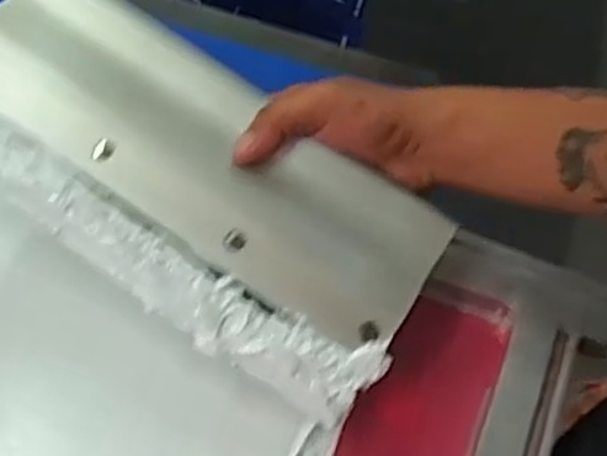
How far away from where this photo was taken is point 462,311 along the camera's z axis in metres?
0.56

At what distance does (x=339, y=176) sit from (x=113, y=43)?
15.6 cm

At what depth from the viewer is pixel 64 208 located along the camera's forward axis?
45.4cm

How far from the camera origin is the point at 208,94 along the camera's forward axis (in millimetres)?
481

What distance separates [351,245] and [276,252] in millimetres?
44

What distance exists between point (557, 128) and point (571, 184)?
0.107 ft

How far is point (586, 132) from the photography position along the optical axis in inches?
18.09

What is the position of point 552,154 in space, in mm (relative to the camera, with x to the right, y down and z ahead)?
(139, -42, 468)

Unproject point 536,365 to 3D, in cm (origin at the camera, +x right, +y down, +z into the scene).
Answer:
(14.2, 8.4, 51.7)

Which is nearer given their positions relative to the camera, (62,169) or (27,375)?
(62,169)

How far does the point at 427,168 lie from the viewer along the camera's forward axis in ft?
1.63

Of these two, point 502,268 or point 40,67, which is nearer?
point 40,67

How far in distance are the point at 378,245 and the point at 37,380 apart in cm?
23.2

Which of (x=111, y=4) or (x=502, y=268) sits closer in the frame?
(x=111, y=4)

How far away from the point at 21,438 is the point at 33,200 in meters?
0.15

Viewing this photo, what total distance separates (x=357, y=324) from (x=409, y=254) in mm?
51

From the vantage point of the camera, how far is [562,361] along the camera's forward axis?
52.9 cm

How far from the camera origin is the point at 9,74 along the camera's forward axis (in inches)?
18.08

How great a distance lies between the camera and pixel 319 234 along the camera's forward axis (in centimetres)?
48.1

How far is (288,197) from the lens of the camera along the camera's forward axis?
48.1 cm

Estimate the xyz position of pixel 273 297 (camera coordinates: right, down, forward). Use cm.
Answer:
(-1.7, 4.0, 47.0)
